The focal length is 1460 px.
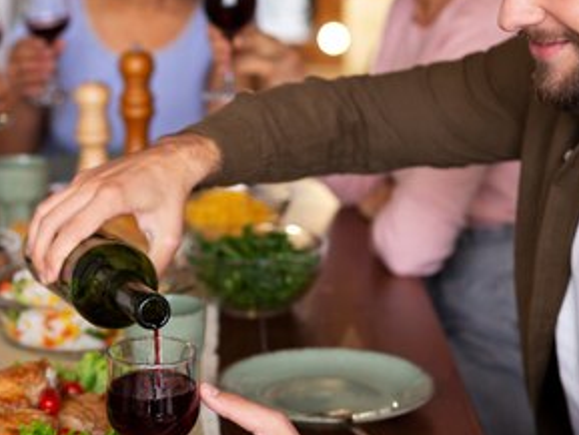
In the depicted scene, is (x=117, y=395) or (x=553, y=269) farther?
(x=553, y=269)

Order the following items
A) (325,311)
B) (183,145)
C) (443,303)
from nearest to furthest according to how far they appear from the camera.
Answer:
(183,145) → (325,311) → (443,303)

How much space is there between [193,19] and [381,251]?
1183 millimetres

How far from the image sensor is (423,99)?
2051 mm

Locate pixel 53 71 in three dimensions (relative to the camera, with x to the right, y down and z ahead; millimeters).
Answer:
(-492, -304, 3022)

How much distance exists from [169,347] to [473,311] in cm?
123

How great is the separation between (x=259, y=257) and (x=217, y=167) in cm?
27

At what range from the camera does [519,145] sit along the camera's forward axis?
2.05m

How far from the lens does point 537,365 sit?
188 cm

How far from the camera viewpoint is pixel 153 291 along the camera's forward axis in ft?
4.61

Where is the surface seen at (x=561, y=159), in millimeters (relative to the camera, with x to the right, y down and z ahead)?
(343, -74, 1860)

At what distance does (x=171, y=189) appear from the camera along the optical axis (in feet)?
5.54

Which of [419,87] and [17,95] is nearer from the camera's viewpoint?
[419,87]

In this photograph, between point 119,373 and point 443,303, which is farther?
point 443,303

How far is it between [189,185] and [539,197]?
0.48 meters

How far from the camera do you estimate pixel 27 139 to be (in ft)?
10.7

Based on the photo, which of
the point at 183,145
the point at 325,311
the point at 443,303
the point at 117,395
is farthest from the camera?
the point at 443,303

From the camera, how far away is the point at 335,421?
168 centimetres

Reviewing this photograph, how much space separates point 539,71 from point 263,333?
2.13ft

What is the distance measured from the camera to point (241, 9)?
2.63m

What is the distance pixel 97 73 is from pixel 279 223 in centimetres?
115

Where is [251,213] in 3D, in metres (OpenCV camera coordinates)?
(-0.06, -0.01, 2.33)

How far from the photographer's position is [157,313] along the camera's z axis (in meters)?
1.34
